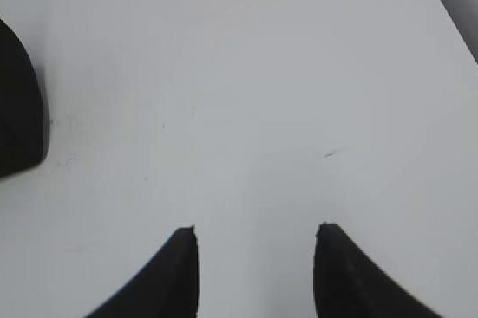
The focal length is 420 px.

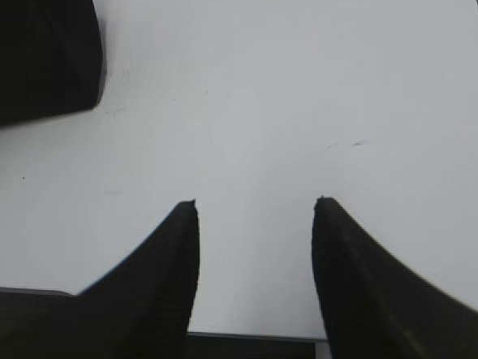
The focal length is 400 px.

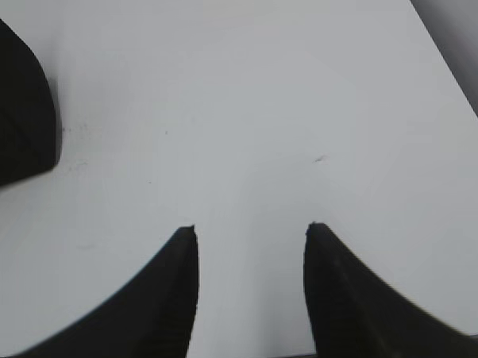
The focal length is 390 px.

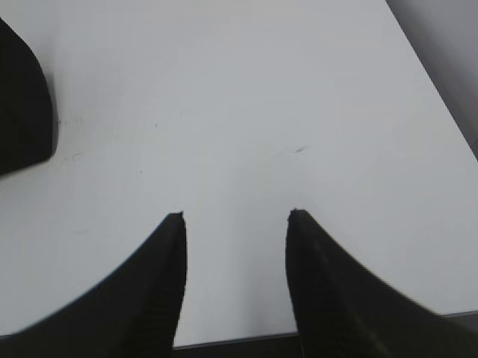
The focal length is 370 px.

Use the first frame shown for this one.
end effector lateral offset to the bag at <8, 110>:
Left 20.2cm.
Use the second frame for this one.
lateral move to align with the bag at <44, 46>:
Left 17.7cm.
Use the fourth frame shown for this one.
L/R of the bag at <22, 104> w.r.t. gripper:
Left.
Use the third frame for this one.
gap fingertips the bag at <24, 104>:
33.5cm.
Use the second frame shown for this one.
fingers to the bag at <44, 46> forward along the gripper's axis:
25.5cm.
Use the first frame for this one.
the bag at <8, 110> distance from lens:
35.6cm.
